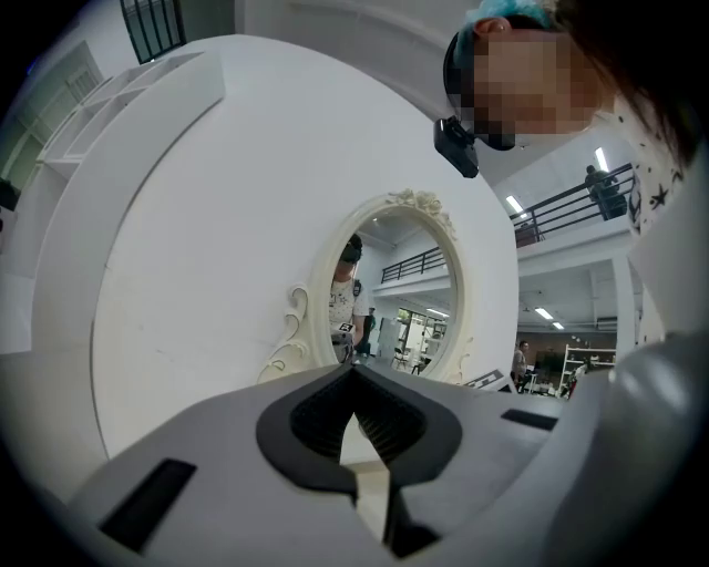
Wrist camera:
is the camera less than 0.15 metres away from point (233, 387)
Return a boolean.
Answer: false
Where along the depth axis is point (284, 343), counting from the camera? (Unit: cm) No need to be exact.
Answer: 34 centimetres
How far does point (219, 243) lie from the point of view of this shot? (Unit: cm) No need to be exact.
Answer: 35 centimetres
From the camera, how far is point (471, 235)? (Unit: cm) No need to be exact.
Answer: 63 centimetres
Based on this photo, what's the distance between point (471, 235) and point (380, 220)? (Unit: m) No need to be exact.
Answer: 0.45 metres
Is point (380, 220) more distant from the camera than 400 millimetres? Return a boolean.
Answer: true
